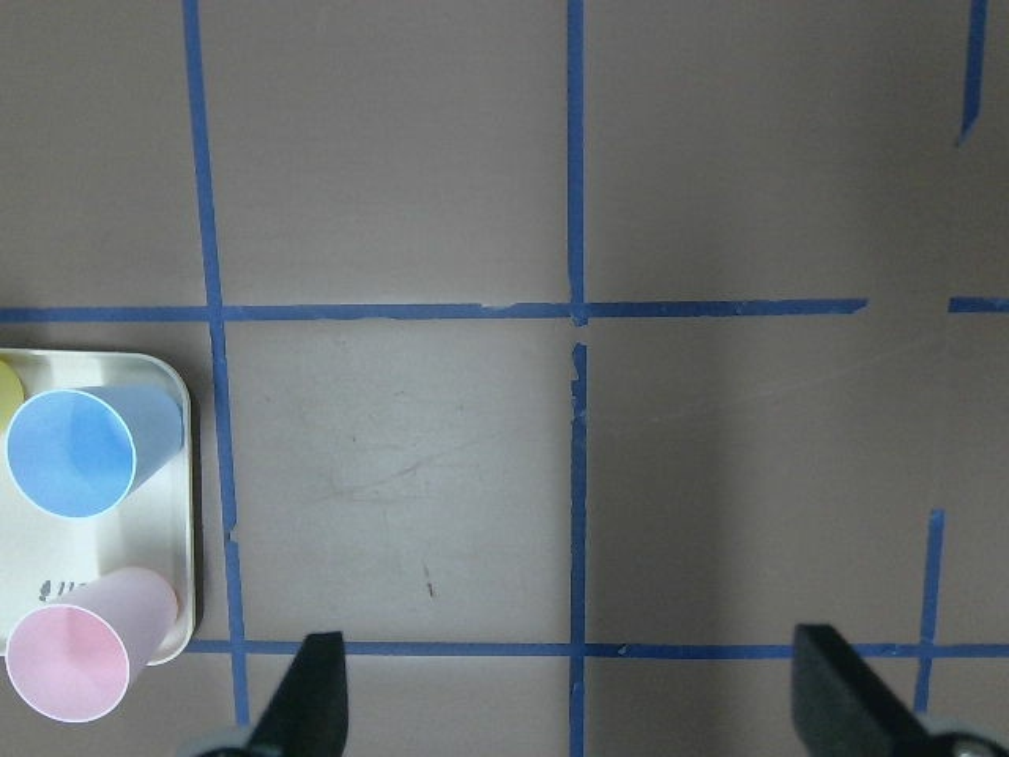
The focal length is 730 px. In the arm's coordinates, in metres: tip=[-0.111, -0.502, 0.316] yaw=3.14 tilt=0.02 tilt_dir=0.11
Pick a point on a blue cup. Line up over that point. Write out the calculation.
Blue cup: at (82, 445)
Where the gripper would land: (541, 410)
Gap right in the picture ≈ -0.297 m
Gap up in the picture ≈ -0.013 m
Picture right, in the arm's axes = (cos(yaw), sin(yaw)) = (cos(3.14), sin(3.14)) = (-1.000, 0.002)
Picture up, in the arm's axes = (-sin(yaw), cos(yaw)) = (-0.002, -1.000)
Move = gap right × picture right + gap up × picture up = -0.297 × (-1.000, 0.002) + (-0.013) × (-0.002, -1.000) = (0.297, 0.012) m
Goal = tip + move = (-0.111, -0.502) + (0.297, 0.012) = (0.186, -0.490) m
Distance to move = √(0.297² + 0.012²) = 0.297 m
Lined up to begin with (within 0.02 m)? 0.297 ≥ 0.02, so no
